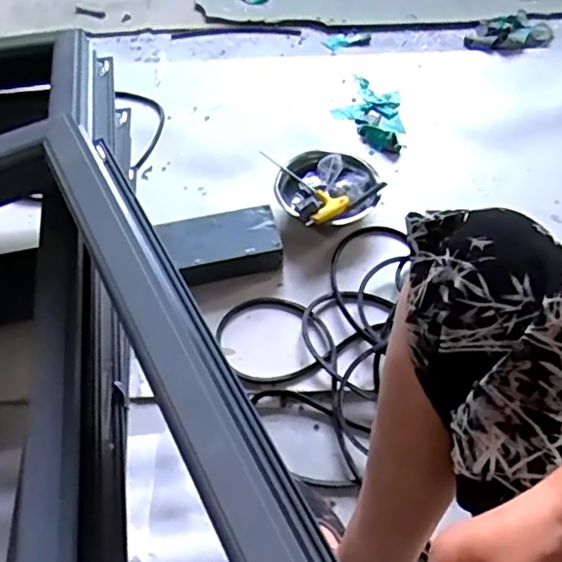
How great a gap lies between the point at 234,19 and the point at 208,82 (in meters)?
0.26

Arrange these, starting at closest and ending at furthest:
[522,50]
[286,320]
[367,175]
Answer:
[286,320] → [367,175] → [522,50]

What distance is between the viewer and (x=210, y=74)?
1.31m

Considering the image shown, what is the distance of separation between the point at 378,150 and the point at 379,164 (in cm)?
2.8

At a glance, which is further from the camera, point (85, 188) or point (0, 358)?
point (0, 358)

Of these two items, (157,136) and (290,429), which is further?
(157,136)

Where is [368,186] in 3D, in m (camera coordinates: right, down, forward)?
(0.157, -0.170, 1.038)

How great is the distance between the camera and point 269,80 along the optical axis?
4.311 ft

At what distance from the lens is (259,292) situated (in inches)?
38.08

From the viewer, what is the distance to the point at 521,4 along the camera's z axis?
144.3 cm

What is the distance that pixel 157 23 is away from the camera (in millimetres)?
1426

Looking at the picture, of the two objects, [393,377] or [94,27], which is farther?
[94,27]

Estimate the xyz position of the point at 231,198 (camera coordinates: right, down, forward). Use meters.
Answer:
(-0.094, -0.157, 1.099)

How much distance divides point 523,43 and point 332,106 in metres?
0.47

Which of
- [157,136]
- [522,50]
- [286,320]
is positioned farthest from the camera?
[522,50]

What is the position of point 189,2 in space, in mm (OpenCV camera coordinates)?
(-231, -707, 1470)

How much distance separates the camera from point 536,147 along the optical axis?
1.11 meters

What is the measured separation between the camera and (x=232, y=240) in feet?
3.17

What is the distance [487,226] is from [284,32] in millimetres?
1111

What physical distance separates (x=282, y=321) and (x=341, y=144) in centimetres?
44.6

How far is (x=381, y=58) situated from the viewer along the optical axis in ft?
4.46

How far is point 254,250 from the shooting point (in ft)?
3.13

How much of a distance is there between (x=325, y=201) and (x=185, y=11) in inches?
29.70
